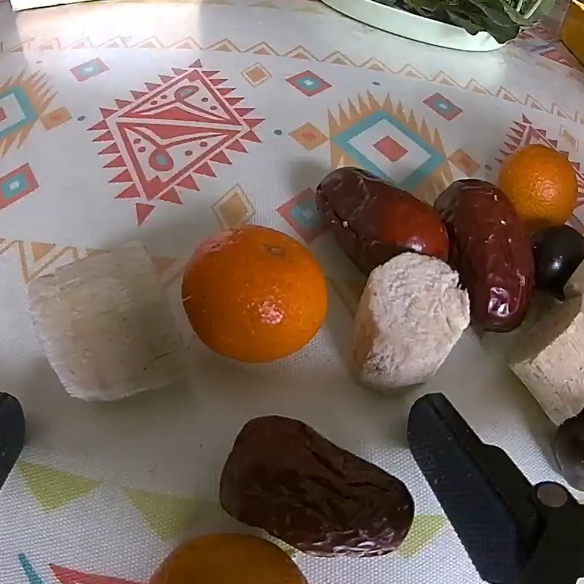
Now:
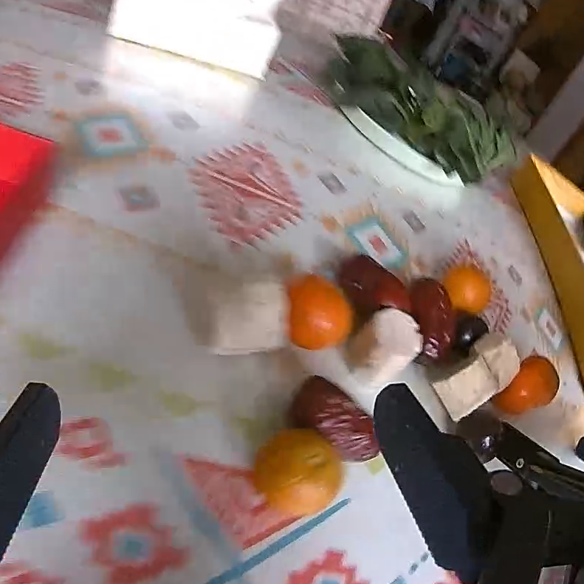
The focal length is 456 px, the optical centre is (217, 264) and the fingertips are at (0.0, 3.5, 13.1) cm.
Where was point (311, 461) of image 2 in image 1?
out of view
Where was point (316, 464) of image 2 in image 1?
out of view
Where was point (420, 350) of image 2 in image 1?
[471, 315]
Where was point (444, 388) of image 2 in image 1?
[533, 374]
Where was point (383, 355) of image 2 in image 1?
[396, 346]
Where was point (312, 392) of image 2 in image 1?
[248, 455]
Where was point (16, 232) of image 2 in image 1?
out of view
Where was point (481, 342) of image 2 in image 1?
[581, 271]
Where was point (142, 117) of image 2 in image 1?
[37, 84]
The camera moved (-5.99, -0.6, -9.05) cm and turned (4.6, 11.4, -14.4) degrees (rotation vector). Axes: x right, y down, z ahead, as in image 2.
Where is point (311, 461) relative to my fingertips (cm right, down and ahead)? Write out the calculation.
Match in image 1: out of view, so can't triangulate
Depth ≈ 14.6 cm
Right of the camera ≈ 3.3 cm
Down from the camera ≈ 6.9 cm
From the fingertips = (right, down, depth) - fingertips = (3.3, 6.9, 14.6) - (0.0, 3.5, 13.1) = (3.3, 3.4, 1.5) cm
Would the fingertips close on that exact spot? no
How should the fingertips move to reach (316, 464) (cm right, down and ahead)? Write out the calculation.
Match in image 1: out of view, so can't triangulate
Depth ≈ 14.5 cm
Right of the camera ≈ 3.4 cm
Down from the camera ≈ 6.9 cm
From the fingertips = (right, down, depth) - fingertips = (3.4, 6.9, 14.5) - (0.0, 3.5, 13.1) = (3.4, 3.4, 1.4) cm
Would the fingertips close on that exact spot? no
